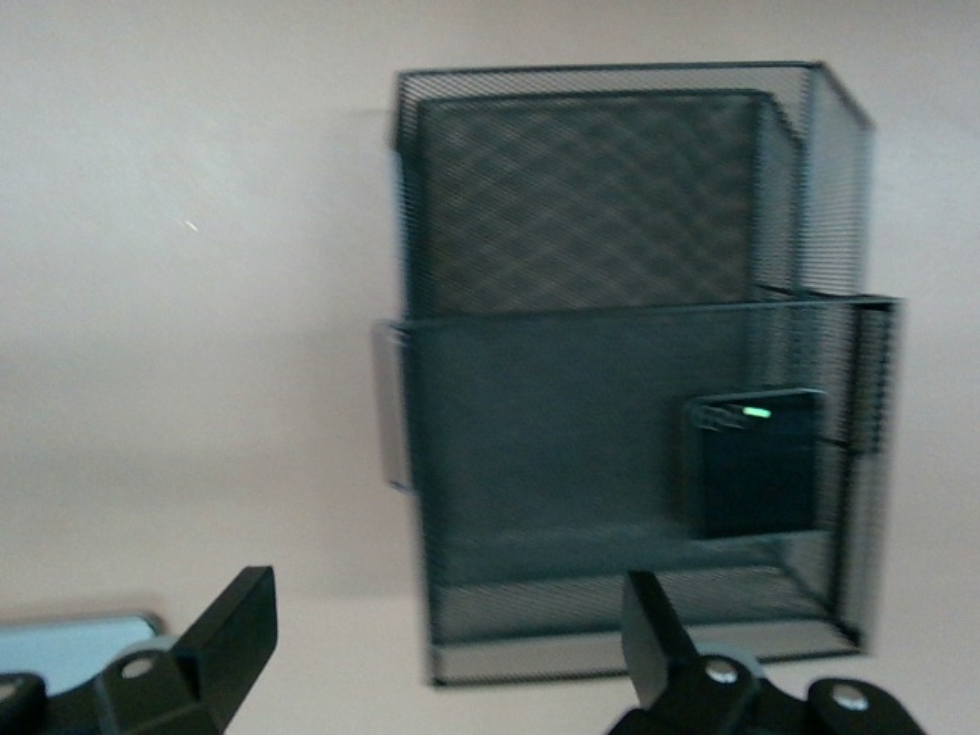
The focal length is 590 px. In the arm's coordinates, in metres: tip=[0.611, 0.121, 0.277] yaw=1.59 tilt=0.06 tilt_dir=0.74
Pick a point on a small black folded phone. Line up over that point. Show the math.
Small black folded phone: at (752, 461)
Going straight down, the gripper lands at: (461, 390)
Offset right in the picture ≈ 0.155 m
Offset up in the picture ≈ -0.015 m
Picture right, in the arm's axes = (cos(yaw), sin(yaw)) = (cos(1.59), sin(1.59)) = (-0.019, 1.000)
Picture up, in the arm's axes = (-sin(yaw), cos(yaw)) = (-1.000, -0.019)
Move = offset right × picture right + offset up × picture up = 0.155 × (-0.019, 1.000) + (-0.015) × (-1.000, -0.019) = (0.012, 0.155) m
Target = tip + move = (0.611, 0.121) + (0.012, 0.155) = (0.623, 0.276) m
Length of the move = √(0.012² + 0.155²) = 0.155 m
Already lined up (within 0.02 m)? 0.155 ≥ 0.02, so no
